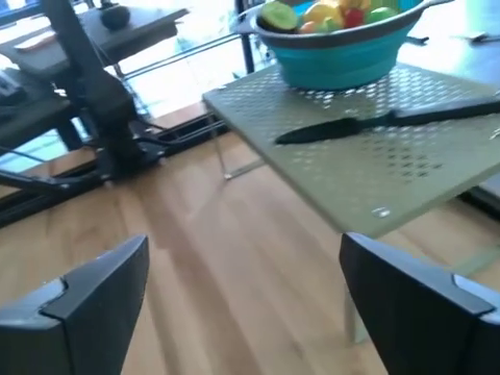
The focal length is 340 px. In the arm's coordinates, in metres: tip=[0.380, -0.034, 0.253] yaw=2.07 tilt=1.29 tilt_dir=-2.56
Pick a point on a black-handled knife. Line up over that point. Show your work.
Black-handled knife: at (464, 108)
Spot straight below the gripper: below the picture
Offset right in the picture ≈ 0.189 m
Offset up in the picture ≈ 0.208 m
Picture right, in the arm's axes = (cos(yaw), sin(yaw)) = (cos(2.07), sin(2.07)) = (-0.479, 0.878)
Picture up, in the arm's axes = (-sin(yaw), cos(yaw)) = (-0.878, -0.479)
Move = offset right × picture right + offset up × picture up = 0.189 × (-0.479, 0.878) + 0.208 × (-0.878, -0.479) = (-0.273, 0.066) m
New position = tip + move = (0.380, -0.034) + (-0.273, 0.066) = (0.107, 0.032) m
Distance to move = √((-0.273)² + 0.066²) = 0.281 m
Lined up before the move (within 0.02 m)? 0.281 ≥ 0.02, so no
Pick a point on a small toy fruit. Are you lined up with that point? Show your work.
Small toy fruit: at (278, 17)
Spot straight below the gripper: below the picture
Offset right in the picture ≈ 0.057 m
Offset up in the picture ≈ 0.369 m
Picture right, in the arm's axes = (cos(yaw), sin(yaw)) = (cos(2.07), sin(2.07)) = (-0.479, 0.878)
Picture up, in the arm's axes = (-sin(yaw), cos(yaw)) = (-0.878, -0.479)
Move = offset right × picture right + offset up × picture up = 0.057 × (-0.479, 0.878) + 0.369 × (-0.878, -0.479) = (-0.351, -0.127) m
New position = tip + move = (0.380, -0.034) + (-0.351, -0.127) = (0.029, -0.161) m
Distance to move = √((-0.351)² + (-0.127)²) = 0.373 m
Lined up (within 0.02 m)? 0.373 ≥ 0.02, so no
